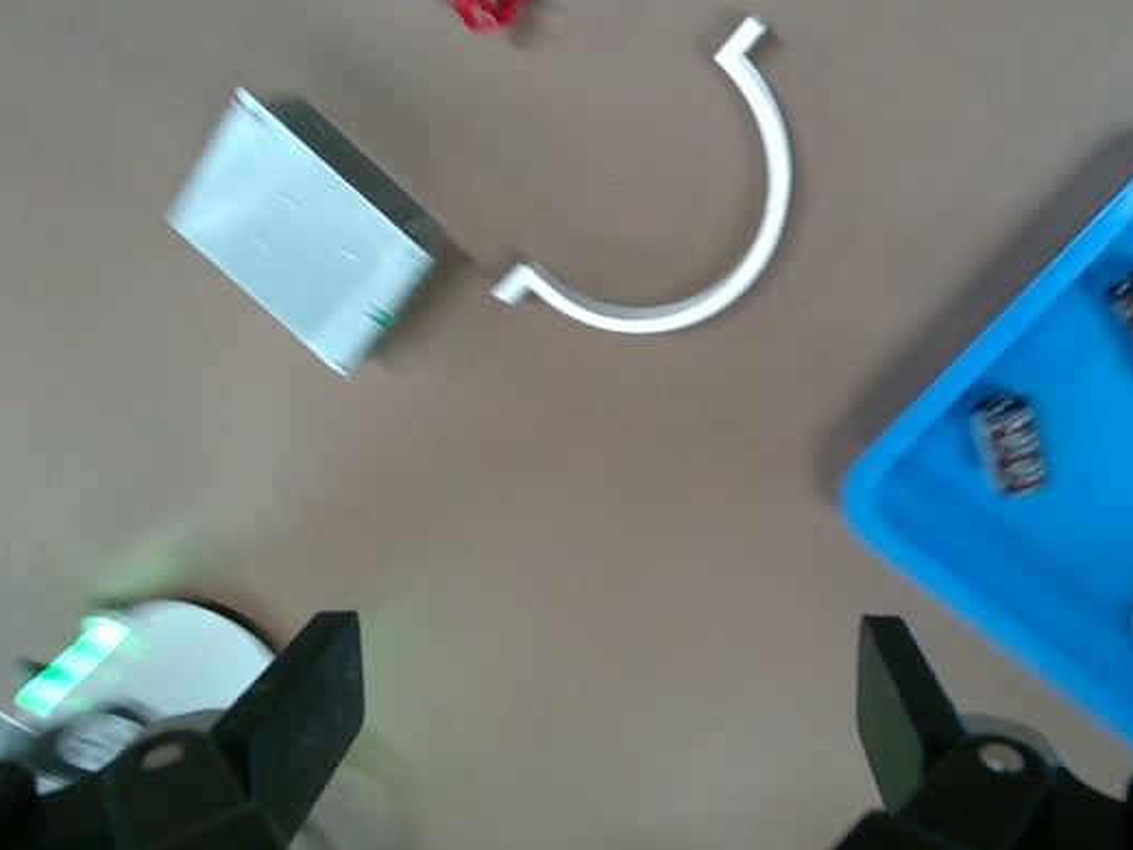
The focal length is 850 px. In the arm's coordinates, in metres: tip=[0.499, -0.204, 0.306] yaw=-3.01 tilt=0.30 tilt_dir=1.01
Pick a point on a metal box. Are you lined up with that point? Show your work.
Metal box: pixel (303, 227)
Going straight down, the gripper lands at: (750, 286)
Gap right in the image ≈ -0.242 m
Gap up in the image ≈ 0.029 m
Image right, in the arm's axes = (cos(yaw), sin(yaw)) = (cos(-3.01), sin(-3.01)) = (-0.991, -0.131)
Image up, in the arm's axes = (-sin(yaw), cos(yaw)) = (0.131, -0.991)
Move = gap right × image right + gap up × image up = -0.242 × (-0.991, -0.131) + 0.029 × (0.131, -0.991) = (0.244, 0.003) m
Target = tip + move = (0.499, -0.204) + (0.244, 0.003) = (0.743, -0.201) m
Distance to move = √(0.244² + 0.003²) = 0.244 m
Lined up (within 0.02 m)? 0.244 ≥ 0.02, so no
